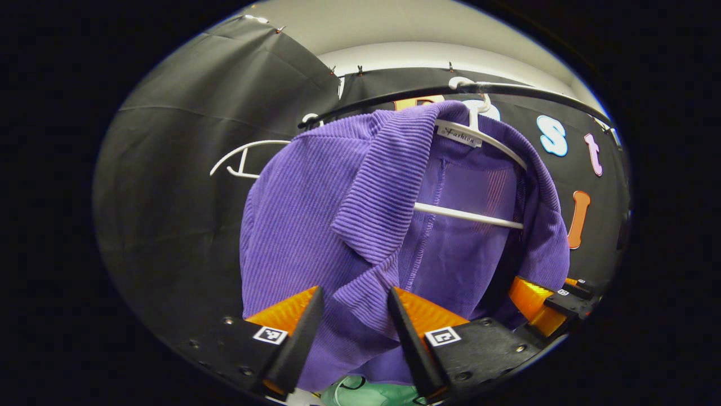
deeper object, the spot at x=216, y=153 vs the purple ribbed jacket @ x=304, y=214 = The spot at x=216, y=153
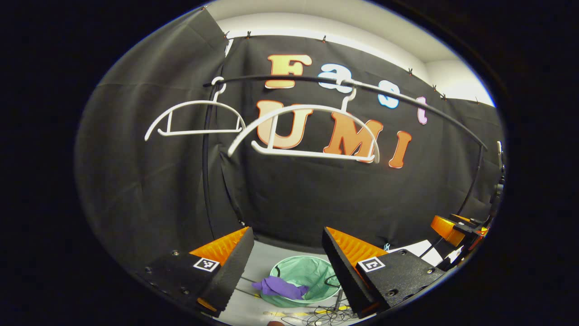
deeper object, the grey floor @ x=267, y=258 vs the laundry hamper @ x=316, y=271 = The grey floor
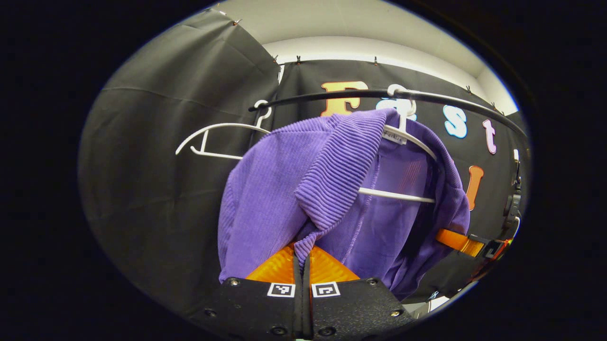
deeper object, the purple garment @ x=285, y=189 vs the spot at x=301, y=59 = The spot at x=301, y=59
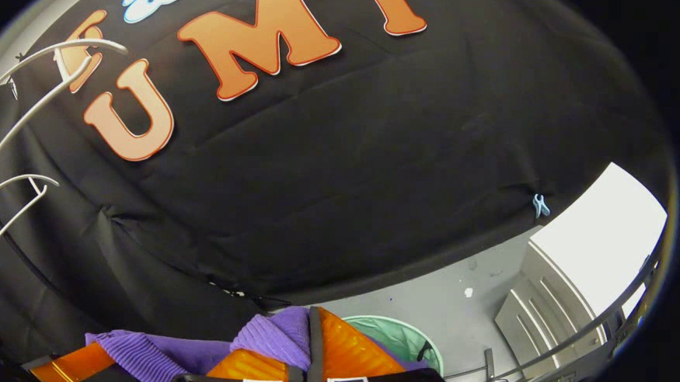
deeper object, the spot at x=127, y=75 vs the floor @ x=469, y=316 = The floor @ x=469, y=316
